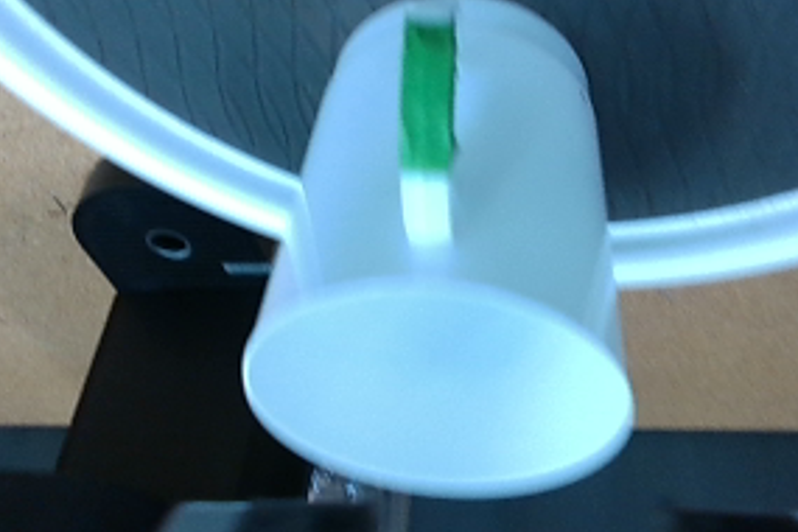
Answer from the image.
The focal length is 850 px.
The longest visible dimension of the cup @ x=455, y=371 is 11 cm.
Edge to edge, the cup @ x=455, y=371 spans 6 cm.
